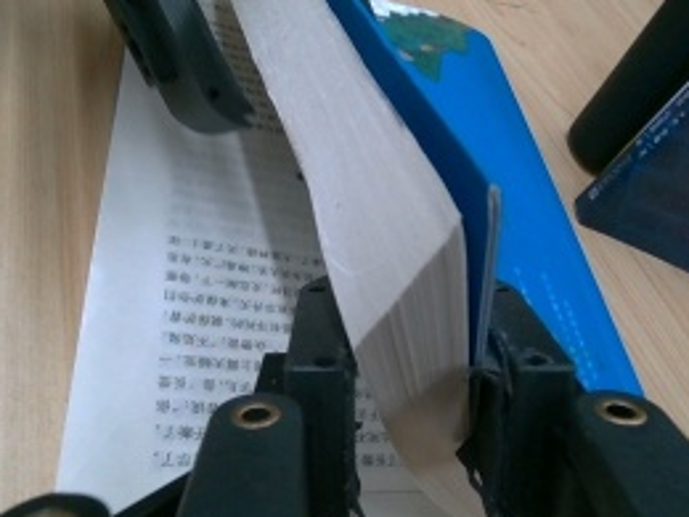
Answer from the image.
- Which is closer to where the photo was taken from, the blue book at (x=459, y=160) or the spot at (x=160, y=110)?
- the blue book at (x=459, y=160)
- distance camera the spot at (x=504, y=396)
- 0.077 m
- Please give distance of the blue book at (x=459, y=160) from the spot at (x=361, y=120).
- 0.020 m
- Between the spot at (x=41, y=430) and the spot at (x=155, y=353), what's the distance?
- 0.035 m
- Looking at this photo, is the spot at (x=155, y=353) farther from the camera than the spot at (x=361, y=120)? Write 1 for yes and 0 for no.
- 1
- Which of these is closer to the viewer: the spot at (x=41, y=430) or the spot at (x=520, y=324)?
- the spot at (x=520, y=324)
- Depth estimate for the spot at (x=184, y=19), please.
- 0.140 m
